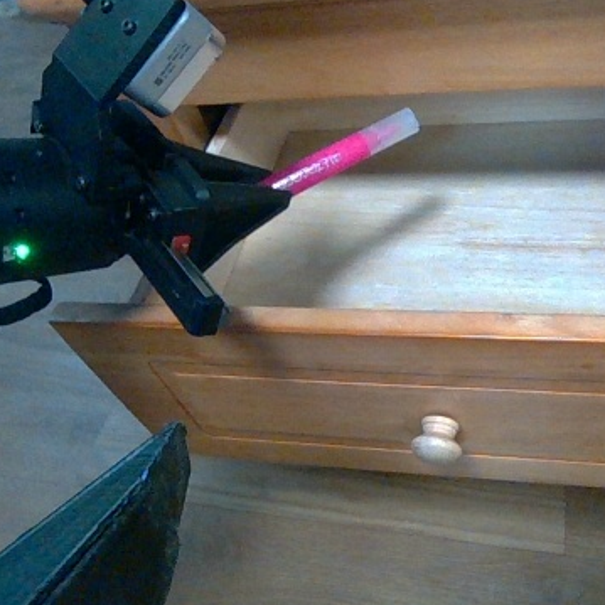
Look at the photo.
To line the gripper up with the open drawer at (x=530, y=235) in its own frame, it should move 3.1in right and 4.8in down.
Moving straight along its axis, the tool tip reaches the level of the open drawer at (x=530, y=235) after 12.9in.
